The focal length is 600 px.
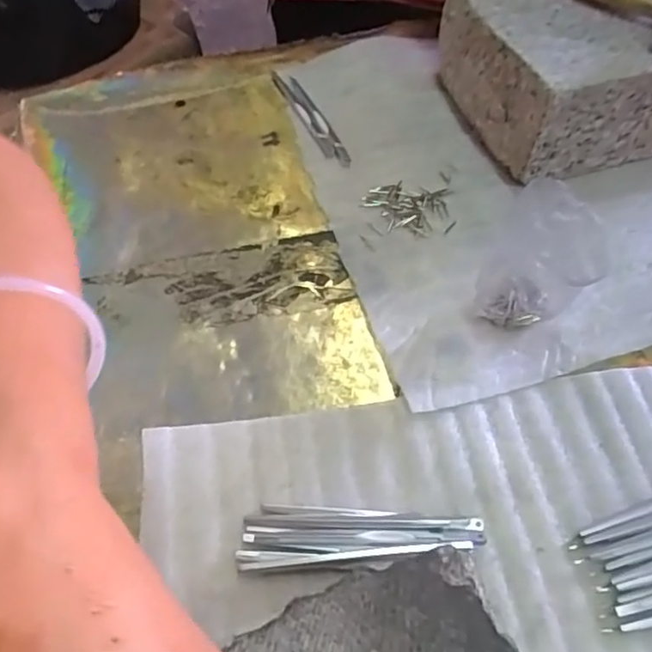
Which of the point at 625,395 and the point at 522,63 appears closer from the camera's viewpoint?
the point at 625,395

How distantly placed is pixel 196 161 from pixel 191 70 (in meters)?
0.094

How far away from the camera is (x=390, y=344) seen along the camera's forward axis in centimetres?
33.7

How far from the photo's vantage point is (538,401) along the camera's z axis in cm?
32.1

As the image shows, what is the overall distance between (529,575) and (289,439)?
0.127 m

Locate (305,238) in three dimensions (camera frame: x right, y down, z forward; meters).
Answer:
(-0.013, -0.056, 0.385)

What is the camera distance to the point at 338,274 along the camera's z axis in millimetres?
368

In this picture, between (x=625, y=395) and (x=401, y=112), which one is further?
(x=401, y=112)

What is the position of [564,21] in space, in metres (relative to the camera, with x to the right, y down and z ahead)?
(0.152, -0.195, 0.377)

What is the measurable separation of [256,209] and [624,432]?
25.4 centimetres

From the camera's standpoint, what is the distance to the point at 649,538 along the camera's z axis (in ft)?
0.914

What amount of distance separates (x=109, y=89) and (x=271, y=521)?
35.5 centimetres

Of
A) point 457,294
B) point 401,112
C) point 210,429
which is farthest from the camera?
point 401,112

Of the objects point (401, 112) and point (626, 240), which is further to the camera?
point (401, 112)

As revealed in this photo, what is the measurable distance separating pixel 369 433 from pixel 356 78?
289 mm

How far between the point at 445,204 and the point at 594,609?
242 mm

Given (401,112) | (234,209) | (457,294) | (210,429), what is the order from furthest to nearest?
(401,112)
(234,209)
(457,294)
(210,429)

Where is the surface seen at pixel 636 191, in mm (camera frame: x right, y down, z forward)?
(211, -91, 406)

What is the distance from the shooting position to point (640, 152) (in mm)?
415

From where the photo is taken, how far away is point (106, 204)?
40.1 cm

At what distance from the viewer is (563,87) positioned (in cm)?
34.1

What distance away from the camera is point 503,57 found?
0.375m

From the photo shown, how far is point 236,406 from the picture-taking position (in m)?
0.322
